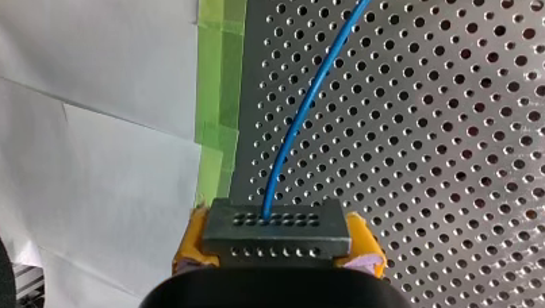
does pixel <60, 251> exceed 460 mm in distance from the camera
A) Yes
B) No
A) Yes
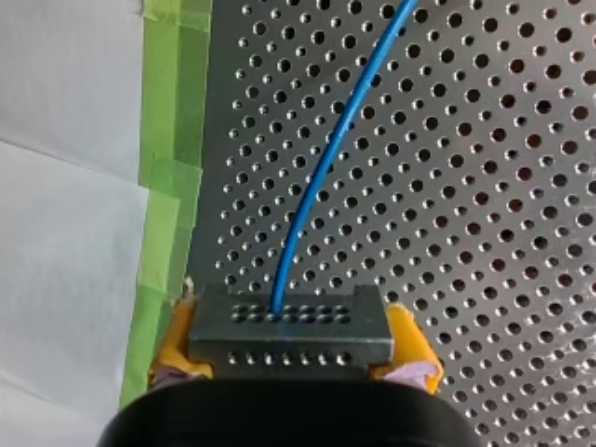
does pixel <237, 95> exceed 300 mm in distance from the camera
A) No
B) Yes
B) Yes
